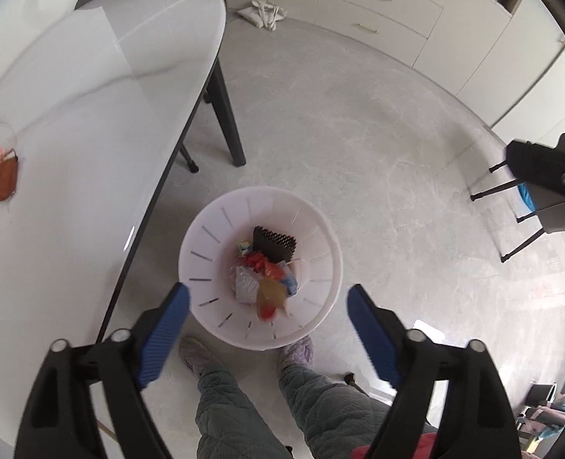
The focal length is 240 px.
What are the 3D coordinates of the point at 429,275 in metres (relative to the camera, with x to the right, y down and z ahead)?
(0.664, 0.203, 0.908)

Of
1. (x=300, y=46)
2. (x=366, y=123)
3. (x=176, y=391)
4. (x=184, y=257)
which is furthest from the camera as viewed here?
(x=300, y=46)

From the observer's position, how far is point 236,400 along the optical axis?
47.4 centimetres

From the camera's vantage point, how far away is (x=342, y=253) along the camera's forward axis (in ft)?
2.96

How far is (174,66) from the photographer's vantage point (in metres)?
0.17

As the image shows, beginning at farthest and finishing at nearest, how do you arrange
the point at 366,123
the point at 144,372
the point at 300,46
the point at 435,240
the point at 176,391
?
the point at 300,46, the point at 366,123, the point at 435,240, the point at 176,391, the point at 144,372

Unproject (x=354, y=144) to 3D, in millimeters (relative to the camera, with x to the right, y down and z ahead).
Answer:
(341, -400, 1037)

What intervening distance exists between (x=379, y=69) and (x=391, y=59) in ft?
0.81

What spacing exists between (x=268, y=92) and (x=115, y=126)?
3.702 ft

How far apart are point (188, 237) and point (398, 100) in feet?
4.63

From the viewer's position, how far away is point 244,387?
74.6 centimetres

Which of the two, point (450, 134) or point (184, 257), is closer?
point (184, 257)

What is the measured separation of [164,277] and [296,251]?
0.59m

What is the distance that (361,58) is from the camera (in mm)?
1238

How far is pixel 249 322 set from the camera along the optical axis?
0.43 m

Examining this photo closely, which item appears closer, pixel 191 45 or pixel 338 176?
pixel 191 45

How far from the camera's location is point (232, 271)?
0.55 meters

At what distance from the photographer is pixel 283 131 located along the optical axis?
40.28 inches

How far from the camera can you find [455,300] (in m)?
0.89

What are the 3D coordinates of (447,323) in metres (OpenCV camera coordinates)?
(0.786, 0.440, 0.858)

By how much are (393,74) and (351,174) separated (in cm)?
95.0

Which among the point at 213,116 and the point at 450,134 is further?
the point at 450,134

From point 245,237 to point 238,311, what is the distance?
0.531 ft
